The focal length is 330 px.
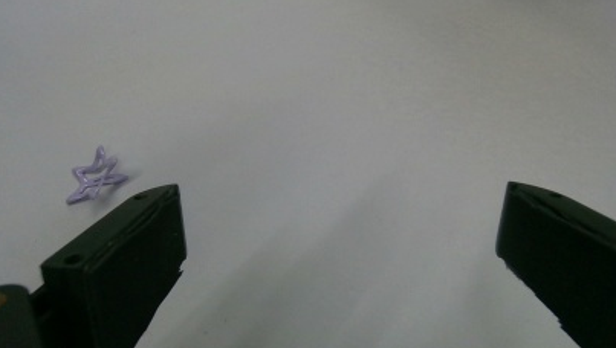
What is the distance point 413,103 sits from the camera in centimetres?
19.3

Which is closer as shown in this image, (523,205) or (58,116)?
(523,205)

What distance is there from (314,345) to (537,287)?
0.254 feet

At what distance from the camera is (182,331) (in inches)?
4.82

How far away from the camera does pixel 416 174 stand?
0.543 ft

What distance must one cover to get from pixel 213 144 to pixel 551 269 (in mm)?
146

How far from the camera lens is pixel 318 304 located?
0.427ft

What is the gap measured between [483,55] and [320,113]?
12.4 cm

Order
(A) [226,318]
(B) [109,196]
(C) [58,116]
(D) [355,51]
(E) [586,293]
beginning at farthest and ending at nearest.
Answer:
(D) [355,51] > (C) [58,116] > (B) [109,196] > (A) [226,318] > (E) [586,293]

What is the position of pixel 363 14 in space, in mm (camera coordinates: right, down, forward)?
(40, -115, 240)

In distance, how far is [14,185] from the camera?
0.498 feet

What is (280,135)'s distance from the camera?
0.18 m

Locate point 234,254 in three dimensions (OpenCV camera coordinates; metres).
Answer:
(-0.031, 0.034, 0.140)

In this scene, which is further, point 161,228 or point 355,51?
point 355,51

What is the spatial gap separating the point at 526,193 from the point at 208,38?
0.20 meters

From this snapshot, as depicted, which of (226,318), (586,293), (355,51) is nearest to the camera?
(586,293)

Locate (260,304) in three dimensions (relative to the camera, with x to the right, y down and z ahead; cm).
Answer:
(-1.9, 5.1, 12.9)

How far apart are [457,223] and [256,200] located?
0.09m

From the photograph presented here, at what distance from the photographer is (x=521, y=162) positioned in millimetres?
173

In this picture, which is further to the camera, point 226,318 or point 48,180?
point 48,180

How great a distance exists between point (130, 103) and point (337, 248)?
0.14 m

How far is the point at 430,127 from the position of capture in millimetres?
183

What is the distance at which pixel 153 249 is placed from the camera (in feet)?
0.24
